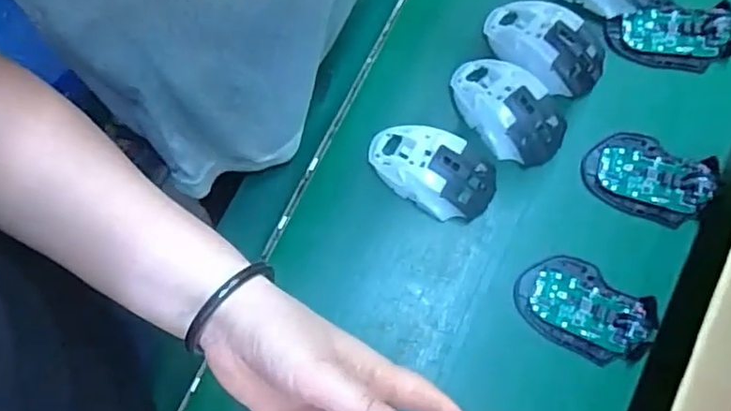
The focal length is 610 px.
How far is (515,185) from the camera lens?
56.5cm

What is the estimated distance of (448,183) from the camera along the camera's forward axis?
1.749 ft

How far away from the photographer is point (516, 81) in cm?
56.2

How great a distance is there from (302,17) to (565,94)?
28.2cm

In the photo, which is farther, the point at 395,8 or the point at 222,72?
the point at 395,8

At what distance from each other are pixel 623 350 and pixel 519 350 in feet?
0.280

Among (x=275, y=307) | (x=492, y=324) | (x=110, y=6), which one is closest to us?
(x=275, y=307)

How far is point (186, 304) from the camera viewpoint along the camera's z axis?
0.302 meters

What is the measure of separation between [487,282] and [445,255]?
43mm

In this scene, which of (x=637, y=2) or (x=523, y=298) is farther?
(x=637, y=2)

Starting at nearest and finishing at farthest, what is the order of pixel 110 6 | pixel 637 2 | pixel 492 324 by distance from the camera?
pixel 110 6, pixel 492 324, pixel 637 2

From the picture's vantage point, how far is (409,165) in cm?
53.9

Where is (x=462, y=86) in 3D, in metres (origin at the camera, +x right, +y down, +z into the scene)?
(0.088, -0.108, 0.576)

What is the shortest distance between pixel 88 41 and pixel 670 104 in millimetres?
502

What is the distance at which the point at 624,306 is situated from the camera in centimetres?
52.5

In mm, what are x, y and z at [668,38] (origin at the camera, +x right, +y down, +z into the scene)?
(285, -156, 606)

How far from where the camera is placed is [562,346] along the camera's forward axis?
0.521 meters

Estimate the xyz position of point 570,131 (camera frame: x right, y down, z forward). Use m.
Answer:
(0.186, -0.066, 0.573)

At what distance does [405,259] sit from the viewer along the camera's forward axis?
1.785 ft

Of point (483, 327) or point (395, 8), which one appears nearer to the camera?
point (483, 327)

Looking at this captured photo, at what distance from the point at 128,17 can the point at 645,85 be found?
1.525 feet

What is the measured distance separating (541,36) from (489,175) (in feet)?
0.459

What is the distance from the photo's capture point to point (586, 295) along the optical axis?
52.8cm
